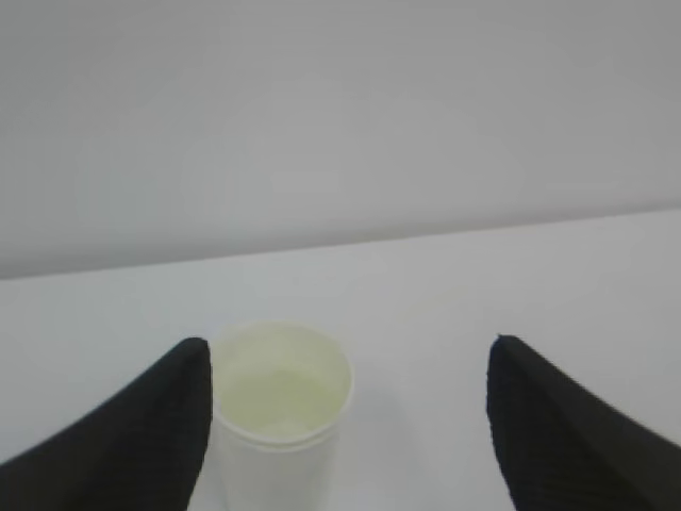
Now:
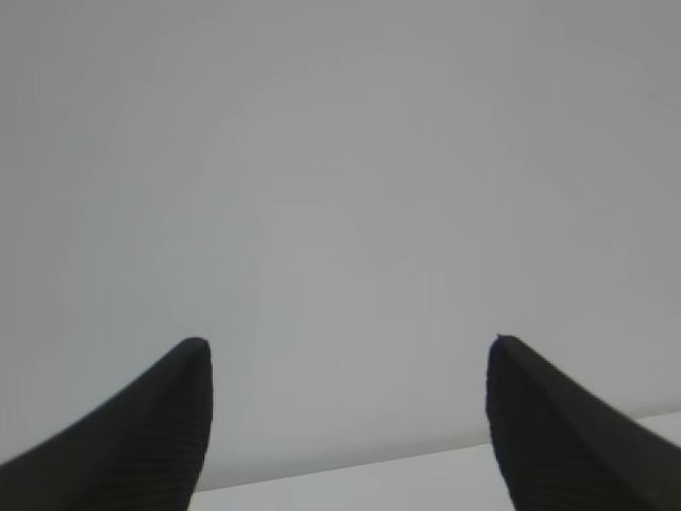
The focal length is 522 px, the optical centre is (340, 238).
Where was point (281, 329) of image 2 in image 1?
[269, 60]
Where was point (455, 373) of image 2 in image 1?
[478, 132]
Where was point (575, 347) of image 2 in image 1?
[620, 107]
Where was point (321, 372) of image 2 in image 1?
[319, 121]
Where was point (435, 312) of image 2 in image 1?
[463, 50]
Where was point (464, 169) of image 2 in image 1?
out of view
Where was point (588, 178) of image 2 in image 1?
out of view
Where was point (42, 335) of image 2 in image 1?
out of view
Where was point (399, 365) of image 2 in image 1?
[413, 119]
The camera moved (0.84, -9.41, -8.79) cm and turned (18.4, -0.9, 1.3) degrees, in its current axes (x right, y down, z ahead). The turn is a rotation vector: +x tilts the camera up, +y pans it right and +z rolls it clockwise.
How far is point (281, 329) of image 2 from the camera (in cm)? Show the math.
Same point in image 1: (269, 60)
Lens distortion: small
With the camera's turn undone = (269, 60) rotated by (-18.4, 0.9, -1.3) degrees = (279, 236)
Parallax in y = 236 - 329 = -93 px
Pixels from centre = 236 - 238 = -2 px
Depth = (focal length × move down - pixels from centre × move ahead) / parallax = (522 × (-9.41) - (-2) × (-8.79)) / (-93) = (-4912.02 - 17.58) / (-93) = -4929.6 / (-93) = 53.0 cm
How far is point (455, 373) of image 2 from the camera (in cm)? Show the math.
Same point in image 1: (478, 132)
Lens distortion: small
With the camera's turn undone = (478, 132) rotated by (-18.4, 0.9, -1.3) degrees = (484, 298)
Parallax in y = 298 - 373 = -75 px
Pixels from centre = 298 - 238 = 60 px
Depth = (focal length × move down - pixels from centre × move ahead) / parallax = (522 × (-9.41) - 60 × (-8.79)) / (-75) = (-4912.02 - (-527.4)) / (-75) = -4384.62 / (-75) = 58.5 cm
